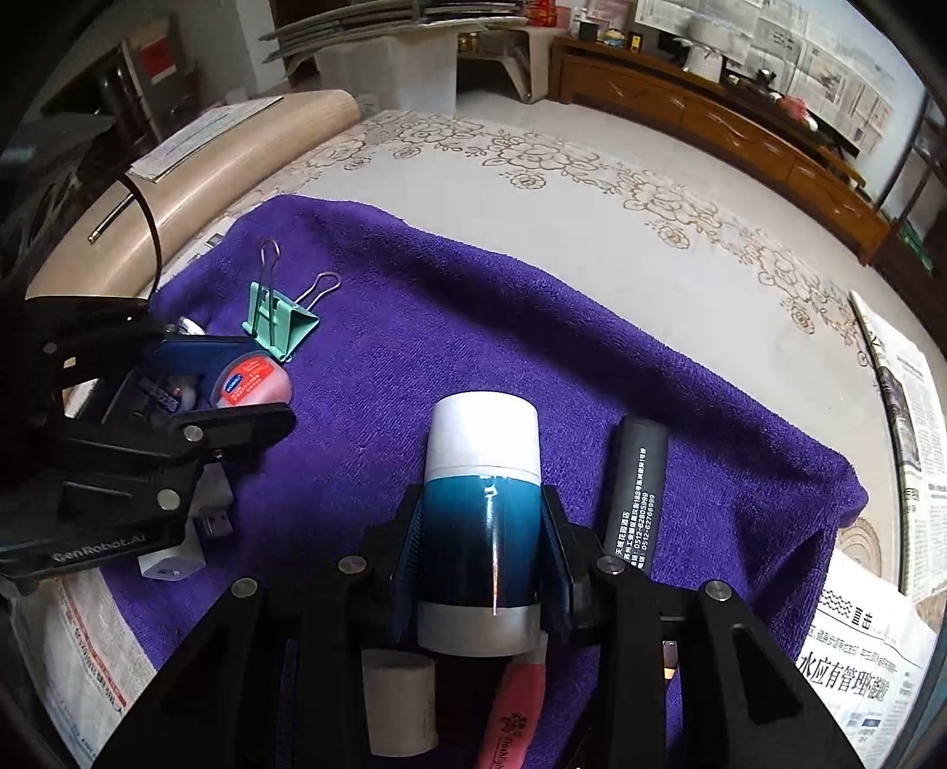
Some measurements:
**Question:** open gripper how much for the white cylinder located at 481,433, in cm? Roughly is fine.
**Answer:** Measured across, the white cylinder located at 481,433 comes to 3 centimeters.

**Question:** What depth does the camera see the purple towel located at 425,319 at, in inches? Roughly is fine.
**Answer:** The distance from the camera to the purple towel located at 425,319 is 6 inches.

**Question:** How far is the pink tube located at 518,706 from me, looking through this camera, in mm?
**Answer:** Along the camera's viewing axis, the pink tube located at 518,706 is 85 millimeters out.

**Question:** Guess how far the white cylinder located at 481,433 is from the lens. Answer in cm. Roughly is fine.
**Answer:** Looking through the camera, the white cylinder located at 481,433 is about 10 centimeters away.

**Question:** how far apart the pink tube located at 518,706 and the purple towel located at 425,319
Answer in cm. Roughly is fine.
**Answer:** As the crow flies, the pink tube located at 518,706 to the purple towel located at 425,319 is 16 centimeters.

